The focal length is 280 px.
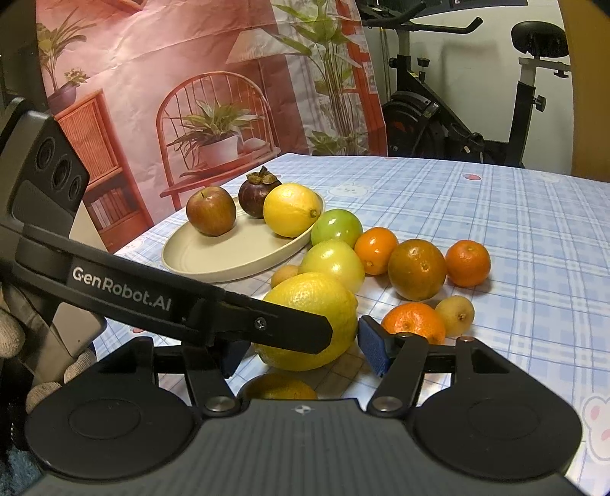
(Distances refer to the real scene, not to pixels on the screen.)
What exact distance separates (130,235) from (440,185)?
0.944 metres

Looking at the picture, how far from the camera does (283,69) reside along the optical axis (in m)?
0.878

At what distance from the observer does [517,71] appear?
2.403ft

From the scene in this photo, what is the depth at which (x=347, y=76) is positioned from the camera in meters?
0.983

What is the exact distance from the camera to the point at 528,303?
0.513 feet

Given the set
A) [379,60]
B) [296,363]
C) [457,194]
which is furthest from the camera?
[379,60]

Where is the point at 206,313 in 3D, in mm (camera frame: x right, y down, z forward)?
(-29, 18, 80)

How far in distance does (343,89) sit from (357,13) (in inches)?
14.81

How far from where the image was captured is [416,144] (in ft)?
3.676

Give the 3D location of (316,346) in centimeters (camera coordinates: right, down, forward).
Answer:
(0.5, 3.7, 10.8)

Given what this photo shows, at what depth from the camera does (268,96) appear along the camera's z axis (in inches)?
35.56

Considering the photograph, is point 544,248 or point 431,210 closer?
point 544,248

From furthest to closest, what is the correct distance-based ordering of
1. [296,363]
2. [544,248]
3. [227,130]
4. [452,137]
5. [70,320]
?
[227,130]
[452,137]
[544,248]
[296,363]
[70,320]

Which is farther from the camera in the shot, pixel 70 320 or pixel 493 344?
pixel 493 344

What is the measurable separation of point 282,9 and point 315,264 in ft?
3.492

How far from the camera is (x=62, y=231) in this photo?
122 millimetres

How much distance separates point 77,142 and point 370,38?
149.5 centimetres

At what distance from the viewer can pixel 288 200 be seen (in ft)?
0.890

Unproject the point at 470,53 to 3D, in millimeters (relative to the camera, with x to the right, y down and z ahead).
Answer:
(749, -890, 877)

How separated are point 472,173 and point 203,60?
0.866 metres

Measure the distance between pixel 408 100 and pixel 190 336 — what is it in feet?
4.194

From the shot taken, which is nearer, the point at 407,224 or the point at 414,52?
the point at 407,224

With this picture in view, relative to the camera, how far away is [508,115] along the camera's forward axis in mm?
886
